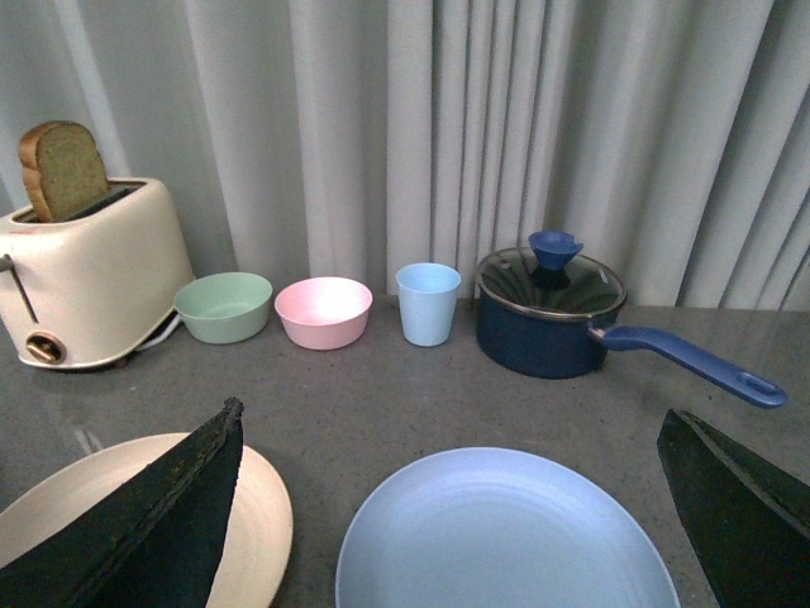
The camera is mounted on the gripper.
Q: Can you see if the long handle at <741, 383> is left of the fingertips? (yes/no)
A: no
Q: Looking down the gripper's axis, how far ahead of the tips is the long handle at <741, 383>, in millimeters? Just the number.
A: 251
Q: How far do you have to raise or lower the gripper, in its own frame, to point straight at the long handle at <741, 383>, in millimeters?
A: down: 188
